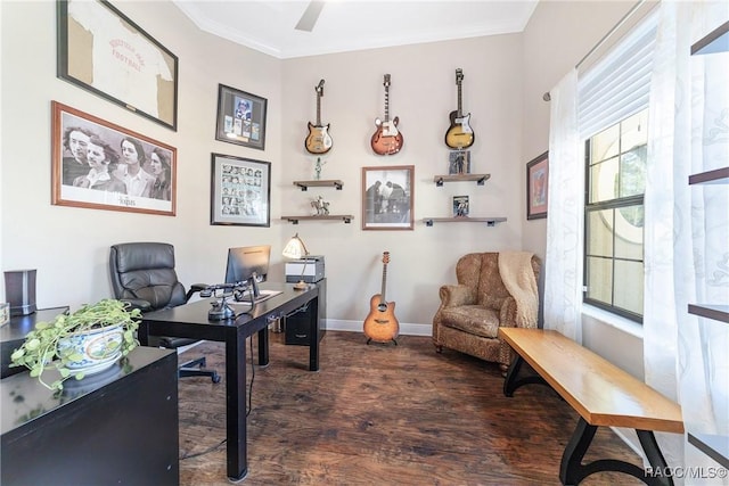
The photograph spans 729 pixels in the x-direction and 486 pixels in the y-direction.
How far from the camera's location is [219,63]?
123 inches

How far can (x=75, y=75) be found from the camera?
6.23ft

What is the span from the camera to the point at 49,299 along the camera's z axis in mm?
1830

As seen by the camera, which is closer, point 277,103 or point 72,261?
point 72,261

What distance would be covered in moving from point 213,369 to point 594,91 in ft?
11.3

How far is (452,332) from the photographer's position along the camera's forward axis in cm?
261

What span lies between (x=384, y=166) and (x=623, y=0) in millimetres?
2167

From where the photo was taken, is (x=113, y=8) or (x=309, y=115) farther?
(x=309, y=115)

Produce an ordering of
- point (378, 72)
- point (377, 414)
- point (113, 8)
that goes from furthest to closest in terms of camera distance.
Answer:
point (378, 72) > point (113, 8) > point (377, 414)

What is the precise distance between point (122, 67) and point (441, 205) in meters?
3.02

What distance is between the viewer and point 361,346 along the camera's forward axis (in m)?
2.96

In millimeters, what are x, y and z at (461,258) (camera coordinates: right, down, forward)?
(1028, 168, 3131)

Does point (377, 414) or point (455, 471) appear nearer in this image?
point (455, 471)

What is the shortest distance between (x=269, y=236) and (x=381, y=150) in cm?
163

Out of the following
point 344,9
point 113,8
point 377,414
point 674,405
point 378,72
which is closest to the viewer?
point 674,405

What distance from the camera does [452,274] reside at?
3.29 metres

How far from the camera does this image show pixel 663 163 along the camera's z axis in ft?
4.15

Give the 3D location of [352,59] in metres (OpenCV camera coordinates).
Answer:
(-0.14, -2.13, 3.44)

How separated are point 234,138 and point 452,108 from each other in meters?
2.41

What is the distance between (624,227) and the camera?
1.81 meters

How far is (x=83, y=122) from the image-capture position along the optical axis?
1961 millimetres

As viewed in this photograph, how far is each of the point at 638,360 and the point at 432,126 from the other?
2676mm

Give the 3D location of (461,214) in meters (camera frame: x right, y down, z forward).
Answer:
(1.05, -0.31, 3.21)
